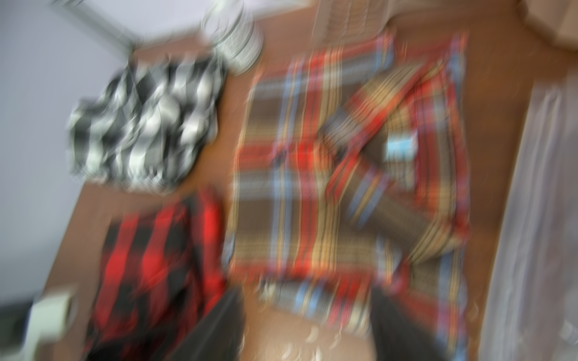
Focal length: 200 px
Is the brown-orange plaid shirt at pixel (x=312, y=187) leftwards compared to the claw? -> No
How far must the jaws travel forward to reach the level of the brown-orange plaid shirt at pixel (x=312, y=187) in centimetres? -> 13.9 cm
